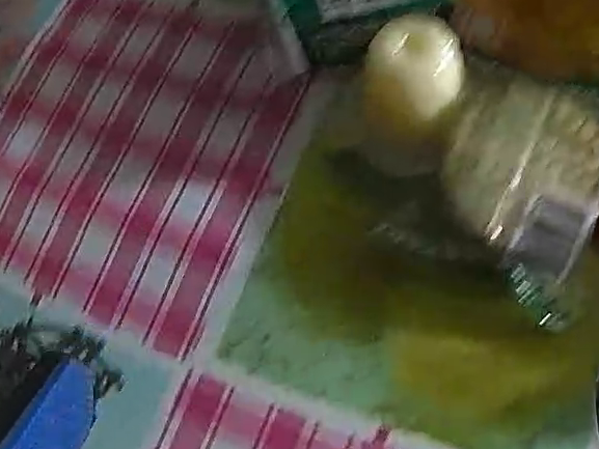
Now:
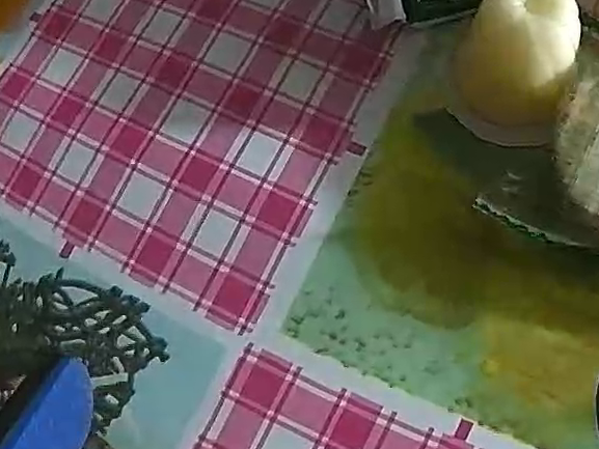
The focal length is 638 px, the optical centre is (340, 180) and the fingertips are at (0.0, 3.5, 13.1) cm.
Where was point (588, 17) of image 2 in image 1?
[478, 49]
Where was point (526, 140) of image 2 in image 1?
[418, 170]
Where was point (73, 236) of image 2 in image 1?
[40, 287]
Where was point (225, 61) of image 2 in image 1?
[161, 122]
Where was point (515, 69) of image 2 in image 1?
[402, 108]
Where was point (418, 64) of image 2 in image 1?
[327, 110]
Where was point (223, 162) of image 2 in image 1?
[162, 211]
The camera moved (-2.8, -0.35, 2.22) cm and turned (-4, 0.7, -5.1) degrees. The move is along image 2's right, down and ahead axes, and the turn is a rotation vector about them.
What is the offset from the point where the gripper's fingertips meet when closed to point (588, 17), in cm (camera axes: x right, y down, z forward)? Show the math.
In image 1: (478, 49)
Lens distortion: too large to triangulate
Depth: about 18.5 cm
Right of the camera: about 7.8 cm
Down from the camera: about -5.2 cm
Offset = (right, down, depth) - fingertips = (7.8, -5.2, 18.5) - (0.0, 3.5, 13.1) = (7.8, -8.7, 5.4) cm
If I closed now, would that point be between the fingertips? no
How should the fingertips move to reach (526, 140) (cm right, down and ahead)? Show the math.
In image 1: (418, 170)
Lens distortion: small
Without the rotation = (418, 170) rotated by (4, -0.7, 5.1) degrees = (413, 132)
Disparity in x = 413 - 526 = -113 px
Pixels from centre = 413 - 340 = 73 px
Depth = (focal length * move right - pixels from centre * move ahead) / disparity = (638 * (-2.8) - 73 * 2.22) / (-113) = (-1786.4 - 162.06) / (-113) = -1948.46 / (-113) = 17.2 cm
Right of the camera: about 5.2 cm
Down from the camera: about -1.1 cm
Offset = (right, down, depth) - fingertips = (5.2, -1.1, 17.2) - (0.0, 3.5, 13.1) = (5.2, -4.6, 4.1) cm
If I closed now, would that point be between the fingertips? no
